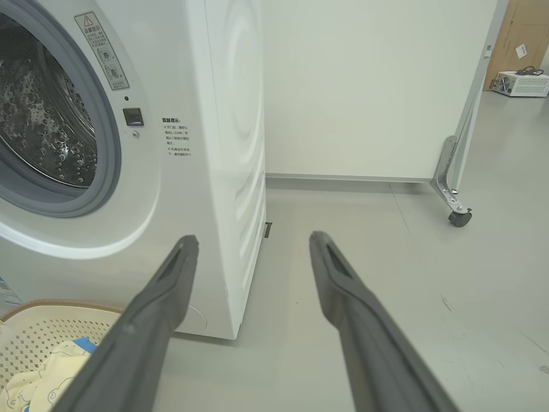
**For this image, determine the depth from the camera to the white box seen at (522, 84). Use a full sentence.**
Relative to the camera, the white box seen at (522, 84) sits at a depth of 230.9 centimeters.

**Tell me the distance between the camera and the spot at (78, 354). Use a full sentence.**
In camera coordinates, the spot at (78, 354) has a depth of 45.7 centimeters.

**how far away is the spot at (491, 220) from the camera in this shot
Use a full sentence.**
The z-distance from the camera to the spot at (491, 220) is 94.4 centimeters.

